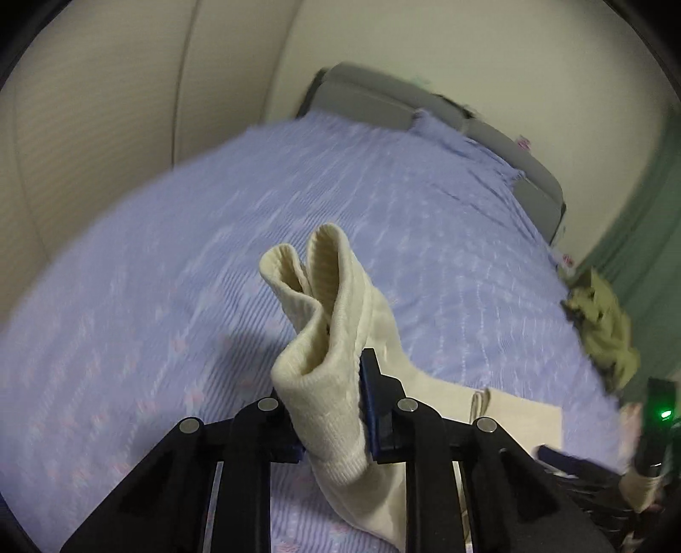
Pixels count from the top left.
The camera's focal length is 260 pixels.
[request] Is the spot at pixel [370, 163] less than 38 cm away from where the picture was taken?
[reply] no
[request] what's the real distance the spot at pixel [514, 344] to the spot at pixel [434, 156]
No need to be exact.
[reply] The distance separating the spot at pixel [514, 344] and the spot at pixel [434, 156] is roughly 91 cm.
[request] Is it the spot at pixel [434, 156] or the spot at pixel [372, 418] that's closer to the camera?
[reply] When the spot at pixel [434, 156] and the spot at pixel [372, 418] are compared by distance to the camera, the closer is the spot at pixel [372, 418].
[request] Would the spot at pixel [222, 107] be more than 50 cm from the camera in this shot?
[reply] yes
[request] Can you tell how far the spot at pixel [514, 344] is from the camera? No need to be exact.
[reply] The camera's distance to the spot at pixel [514, 344] comes out to 46 cm.
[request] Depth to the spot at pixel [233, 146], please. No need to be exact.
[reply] The spot at pixel [233, 146] sits 68 cm from the camera.
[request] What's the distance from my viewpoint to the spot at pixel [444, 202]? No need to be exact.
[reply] Measured from the camera, the spot at pixel [444, 202] is 85 cm away.
